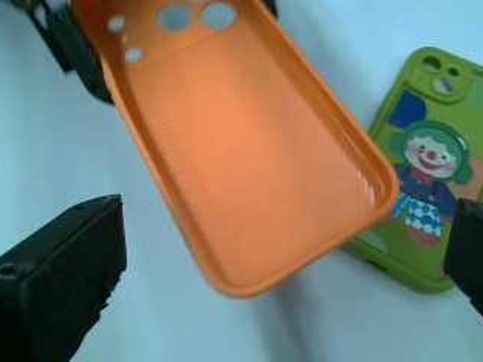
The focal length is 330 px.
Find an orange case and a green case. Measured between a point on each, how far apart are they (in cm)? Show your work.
Orange case: at (270, 169), depth ~ 12.5 cm
Green case: at (441, 131), depth ~ 19.3 cm
Difference in the image plane ~ 10.8 cm
Depth difference = 19.3 - 12.5 = 6.8 cm
Distance = sqrt(difference in the image plane**2 + depth difference**2) = sqrt(10.8**2 + 6.8**2) = 12.8 cm
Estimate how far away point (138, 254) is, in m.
0.177
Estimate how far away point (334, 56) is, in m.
0.230
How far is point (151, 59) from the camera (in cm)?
14.6
